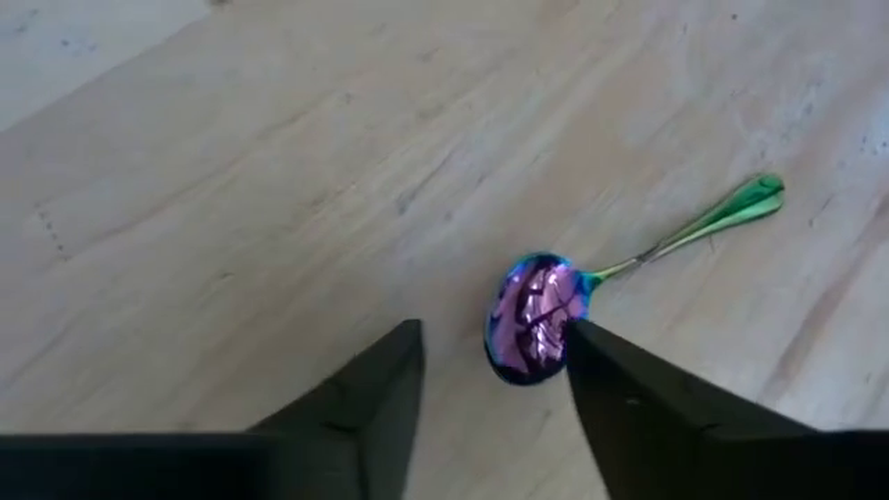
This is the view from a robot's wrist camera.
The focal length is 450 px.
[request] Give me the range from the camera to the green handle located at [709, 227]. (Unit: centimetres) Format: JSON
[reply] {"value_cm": 14.5}
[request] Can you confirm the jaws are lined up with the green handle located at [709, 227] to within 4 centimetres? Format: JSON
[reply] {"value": false}
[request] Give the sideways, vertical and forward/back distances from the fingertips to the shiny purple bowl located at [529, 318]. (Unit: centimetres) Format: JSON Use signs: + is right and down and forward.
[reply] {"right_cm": 0.8, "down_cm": -0.8, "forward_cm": -0.7}
